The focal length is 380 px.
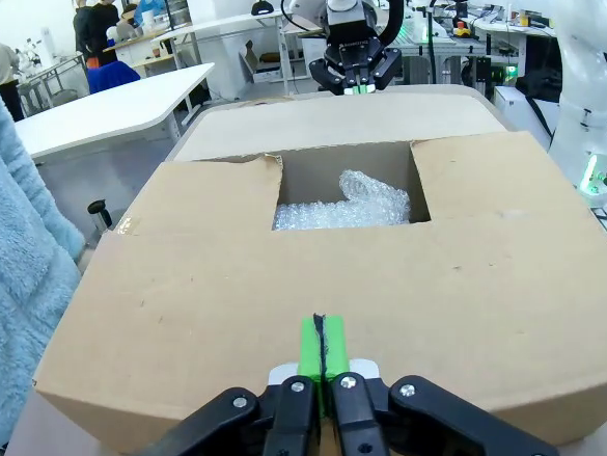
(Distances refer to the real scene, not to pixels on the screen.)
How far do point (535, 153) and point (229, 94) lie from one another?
3867 millimetres

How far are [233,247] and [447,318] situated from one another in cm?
12.5

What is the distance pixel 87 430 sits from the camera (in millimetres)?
185

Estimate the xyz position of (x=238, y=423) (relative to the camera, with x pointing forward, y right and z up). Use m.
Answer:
(0.089, -0.017, -0.051)

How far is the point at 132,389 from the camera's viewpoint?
0.15m

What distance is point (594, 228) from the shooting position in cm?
19.1

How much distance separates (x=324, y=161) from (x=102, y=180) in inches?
110.64

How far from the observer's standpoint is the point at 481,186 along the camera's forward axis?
0.823ft

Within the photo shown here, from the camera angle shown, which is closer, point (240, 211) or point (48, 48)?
point (240, 211)

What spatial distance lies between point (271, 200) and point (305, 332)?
0.17 meters

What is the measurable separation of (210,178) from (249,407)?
25.2cm

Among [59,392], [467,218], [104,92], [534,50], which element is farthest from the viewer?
[534,50]

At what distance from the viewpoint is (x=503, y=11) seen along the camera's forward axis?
1.73 metres

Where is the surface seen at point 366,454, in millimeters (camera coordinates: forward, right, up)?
(73, 14, -51)

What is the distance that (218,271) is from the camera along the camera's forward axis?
20.2cm

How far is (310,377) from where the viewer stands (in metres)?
0.11

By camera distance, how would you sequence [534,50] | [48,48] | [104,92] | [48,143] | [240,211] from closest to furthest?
[240,211], [48,143], [104,92], [534,50], [48,48]

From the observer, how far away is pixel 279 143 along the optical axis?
1.137ft

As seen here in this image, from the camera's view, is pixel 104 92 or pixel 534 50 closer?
pixel 104 92

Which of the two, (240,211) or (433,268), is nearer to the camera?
(433,268)

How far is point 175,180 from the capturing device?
12.64 inches

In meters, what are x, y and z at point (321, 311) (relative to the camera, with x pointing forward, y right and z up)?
(0.173, 0.008, -0.039)

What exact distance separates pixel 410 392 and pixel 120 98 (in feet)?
4.31
